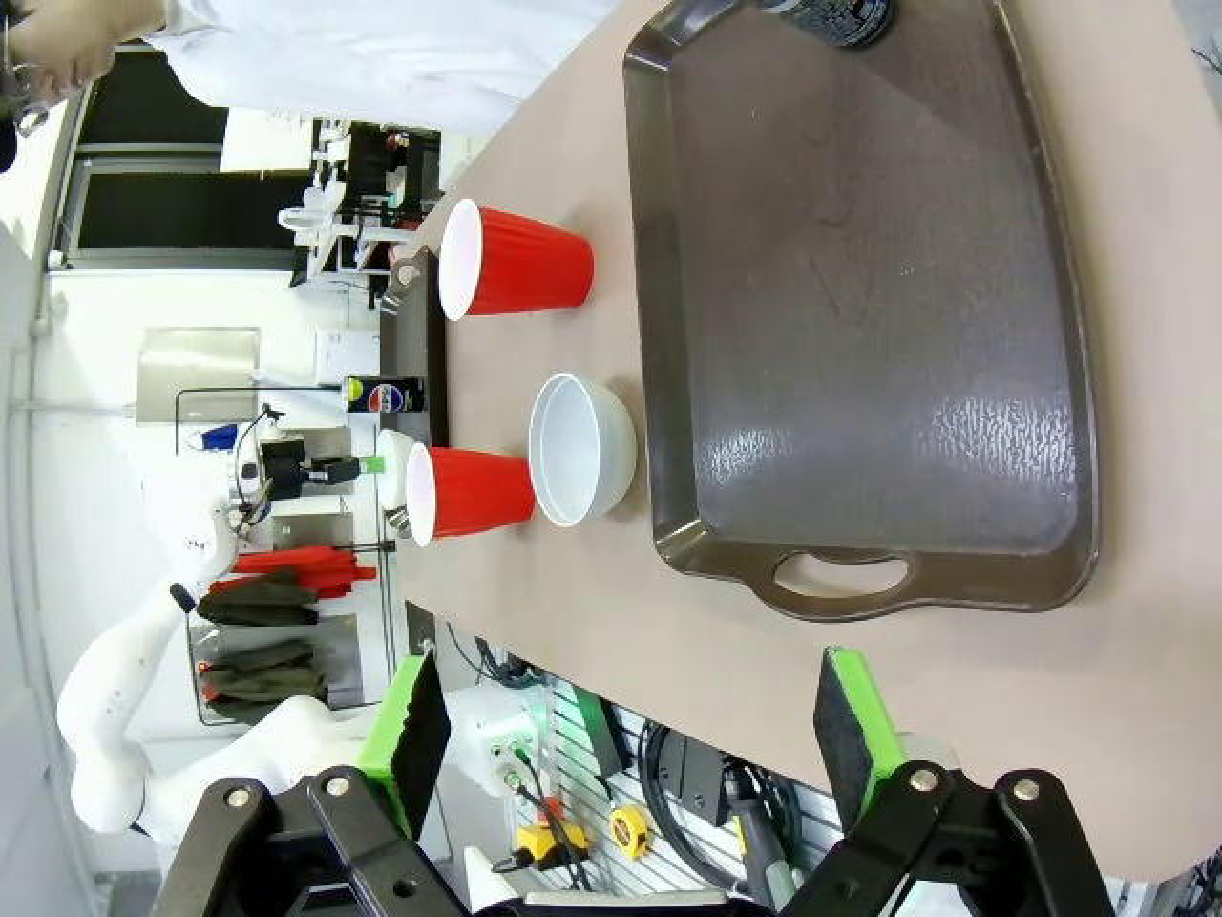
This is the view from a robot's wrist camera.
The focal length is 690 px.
<question>How wide is the red cup at (506, 262) from the gripper's point of view?
[1] 3.7 centimetres [2] 7.6 centimetres</question>
<answer>2</answer>
<question>What is the depth value of the red cup at (506, 262)?
[1] 32.4 centimetres [2] 49.9 centimetres [3] 76.6 centimetres</question>
<answer>2</answer>
<question>How far is the white bowl at (566, 457) from me, looking through this camera?
[1] 55.9 centimetres [2] 151.6 centimetres [3] 33.9 centimetres [4] 92.1 centimetres</question>
<answer>1</answer>
